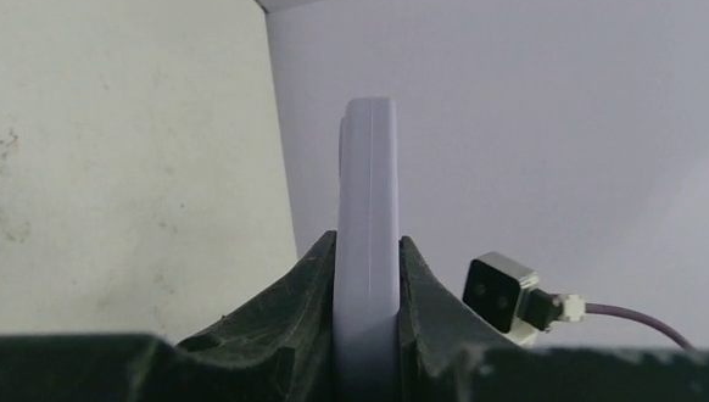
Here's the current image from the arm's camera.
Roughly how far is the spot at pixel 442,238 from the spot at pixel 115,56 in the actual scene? ~529 mm
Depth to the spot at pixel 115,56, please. Roughly 455 mm from the viewpoint.
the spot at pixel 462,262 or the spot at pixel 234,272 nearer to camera That would be the spot at pixel 234,272.
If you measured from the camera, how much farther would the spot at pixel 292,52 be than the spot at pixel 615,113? Approximately 129 mm.
